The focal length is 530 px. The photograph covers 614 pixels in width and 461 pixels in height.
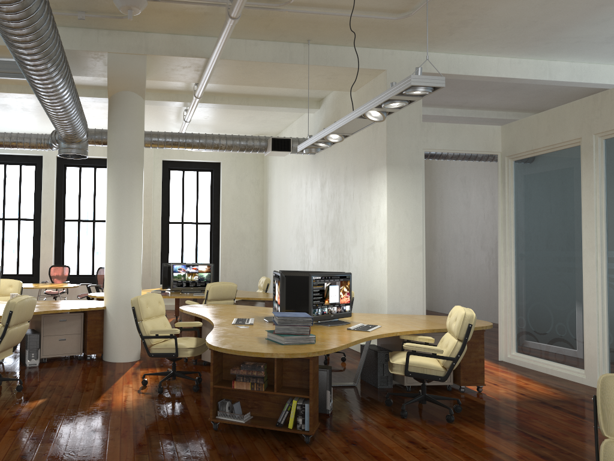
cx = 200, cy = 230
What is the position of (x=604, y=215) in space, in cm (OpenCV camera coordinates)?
(466, -17, 614)

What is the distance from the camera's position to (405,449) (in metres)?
4.09

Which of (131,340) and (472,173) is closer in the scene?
(131,340)

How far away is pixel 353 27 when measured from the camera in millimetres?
6907

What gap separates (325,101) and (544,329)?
5216mm

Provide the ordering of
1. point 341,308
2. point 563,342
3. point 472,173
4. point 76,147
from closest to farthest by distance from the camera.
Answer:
point 341,308, point 563,342, point 76,147, point 472,173

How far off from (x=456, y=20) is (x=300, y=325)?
4680 mm

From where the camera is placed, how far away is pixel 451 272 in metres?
13.7

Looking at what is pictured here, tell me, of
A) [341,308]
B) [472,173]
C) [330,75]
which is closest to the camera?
[341,308]

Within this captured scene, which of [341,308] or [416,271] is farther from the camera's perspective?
[416,271]

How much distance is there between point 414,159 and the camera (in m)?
7.59

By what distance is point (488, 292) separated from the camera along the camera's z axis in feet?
40.3

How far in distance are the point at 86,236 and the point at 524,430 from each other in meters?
17.4

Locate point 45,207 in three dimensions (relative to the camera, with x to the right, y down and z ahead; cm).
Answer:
(-396, -59, 1359)

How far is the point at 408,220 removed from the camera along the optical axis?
7.54 m

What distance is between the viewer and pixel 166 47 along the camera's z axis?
23.5 feet

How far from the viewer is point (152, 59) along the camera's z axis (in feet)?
23.9

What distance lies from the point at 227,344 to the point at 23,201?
16488mm

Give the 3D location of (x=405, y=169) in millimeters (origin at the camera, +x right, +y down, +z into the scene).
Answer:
(2905, -866, 7563)

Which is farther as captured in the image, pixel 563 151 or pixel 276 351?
pixel 563 151

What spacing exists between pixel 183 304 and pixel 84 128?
14.6 ft

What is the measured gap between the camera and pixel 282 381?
4498 mm

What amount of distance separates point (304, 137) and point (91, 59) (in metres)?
5.29
